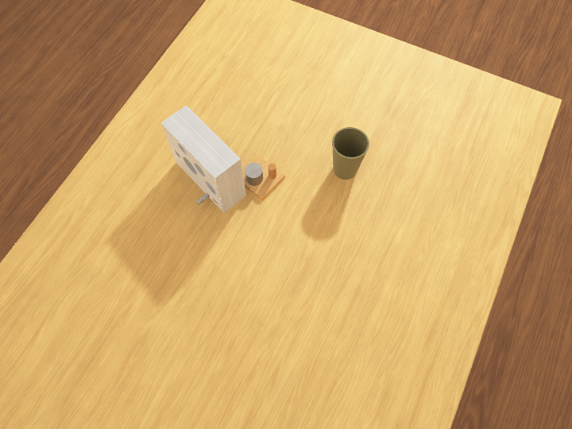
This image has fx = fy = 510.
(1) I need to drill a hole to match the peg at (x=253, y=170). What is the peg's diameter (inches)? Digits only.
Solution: 1.3
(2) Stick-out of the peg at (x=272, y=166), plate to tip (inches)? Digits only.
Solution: 1.3
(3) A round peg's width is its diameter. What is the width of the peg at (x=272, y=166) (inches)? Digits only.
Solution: 0.6
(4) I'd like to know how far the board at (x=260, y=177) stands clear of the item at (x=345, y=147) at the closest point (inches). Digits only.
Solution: 3.7
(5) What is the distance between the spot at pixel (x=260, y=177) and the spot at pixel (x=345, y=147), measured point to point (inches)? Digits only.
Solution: 6.9
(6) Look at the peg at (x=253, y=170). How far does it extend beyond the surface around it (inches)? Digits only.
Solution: 1.2
